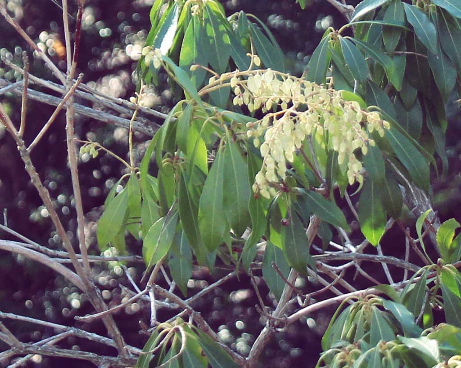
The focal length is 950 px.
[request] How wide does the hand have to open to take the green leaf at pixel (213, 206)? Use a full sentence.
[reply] To grasp the green leaf at pixel (213, 206), the gripper must open about 1.9 cm.
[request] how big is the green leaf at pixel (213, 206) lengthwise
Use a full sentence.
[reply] The estimate for the length of the green leaf at pixel (213, 206) is 7.9 cm.
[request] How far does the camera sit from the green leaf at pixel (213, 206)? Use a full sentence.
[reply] The z-distance from the camera to the green leaf at pixel (213, 206) is 75.2 cm.
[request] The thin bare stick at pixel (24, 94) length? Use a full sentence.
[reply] Judging from the image, the thin bare stick at pixel (24, 94) is about 6.4 cm long.
